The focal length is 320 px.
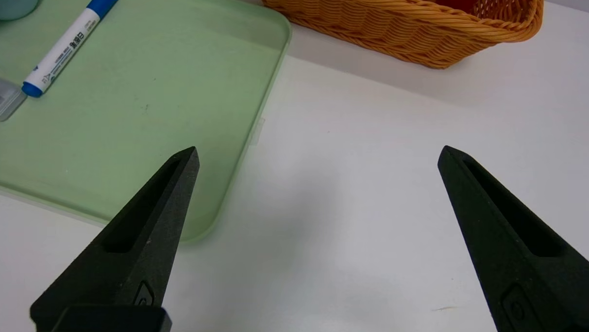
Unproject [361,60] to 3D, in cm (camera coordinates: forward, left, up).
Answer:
(34.9, -7.3, 11.6)

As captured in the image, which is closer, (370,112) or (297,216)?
(297,216)

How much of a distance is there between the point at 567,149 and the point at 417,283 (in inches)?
8.77

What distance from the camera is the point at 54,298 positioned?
6.0 cm

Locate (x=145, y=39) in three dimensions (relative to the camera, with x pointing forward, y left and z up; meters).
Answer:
(0.331, 0.158, 0.134)

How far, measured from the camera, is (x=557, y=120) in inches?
13.42

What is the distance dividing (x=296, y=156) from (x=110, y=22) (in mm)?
250

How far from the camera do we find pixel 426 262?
26.8 centimetres

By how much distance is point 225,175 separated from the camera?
28.2cm

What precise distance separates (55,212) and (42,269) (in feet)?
0.148

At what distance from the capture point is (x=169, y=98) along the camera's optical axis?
30.6 centimetres

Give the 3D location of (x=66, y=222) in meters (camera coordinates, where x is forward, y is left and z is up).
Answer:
(0.254, 0.188, -0.047)

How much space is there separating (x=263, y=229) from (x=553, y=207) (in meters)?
0.274

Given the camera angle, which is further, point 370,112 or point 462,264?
point 370,112

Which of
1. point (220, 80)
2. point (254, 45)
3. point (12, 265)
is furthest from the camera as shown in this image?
point (254, 45)

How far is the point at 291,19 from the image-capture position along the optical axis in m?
0.354

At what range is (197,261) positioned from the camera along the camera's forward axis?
0.252 m

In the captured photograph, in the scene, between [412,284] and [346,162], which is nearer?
[412,284]

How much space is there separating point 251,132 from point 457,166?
218 millimetres

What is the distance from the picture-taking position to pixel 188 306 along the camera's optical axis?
0.238m

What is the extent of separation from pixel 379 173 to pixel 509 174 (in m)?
0.131

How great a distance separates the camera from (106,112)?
0.965 ft

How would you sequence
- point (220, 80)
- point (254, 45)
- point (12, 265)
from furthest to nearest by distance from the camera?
point (254, 45)
point (220, 80)
point (12, 265)
